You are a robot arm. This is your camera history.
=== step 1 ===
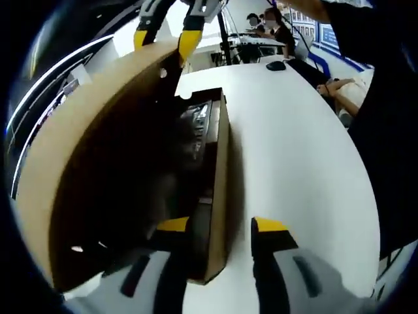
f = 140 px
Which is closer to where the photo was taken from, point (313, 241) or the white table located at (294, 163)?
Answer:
Point (313, 241).
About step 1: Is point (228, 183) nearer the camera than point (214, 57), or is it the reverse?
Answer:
Point (228, 183).
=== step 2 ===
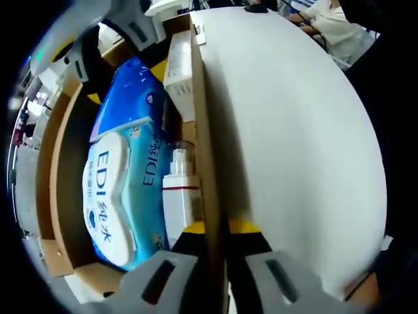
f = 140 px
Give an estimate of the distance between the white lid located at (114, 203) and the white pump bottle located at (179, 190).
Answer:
5.5 cm.
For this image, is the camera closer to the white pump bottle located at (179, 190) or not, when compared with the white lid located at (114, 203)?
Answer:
No.
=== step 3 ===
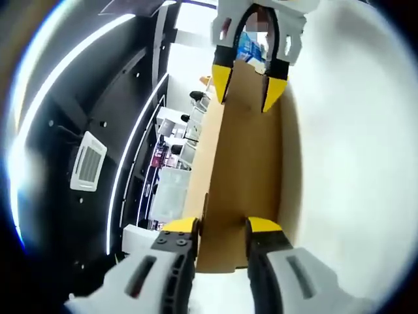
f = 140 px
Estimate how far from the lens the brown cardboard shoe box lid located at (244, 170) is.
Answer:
13.9 cm.
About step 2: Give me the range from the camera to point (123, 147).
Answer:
8.8 cm.
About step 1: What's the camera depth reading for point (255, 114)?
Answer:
32.7 cm.
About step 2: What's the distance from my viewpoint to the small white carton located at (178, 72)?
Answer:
9.5 cm.
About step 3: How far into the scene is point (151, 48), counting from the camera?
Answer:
282.2 cm.
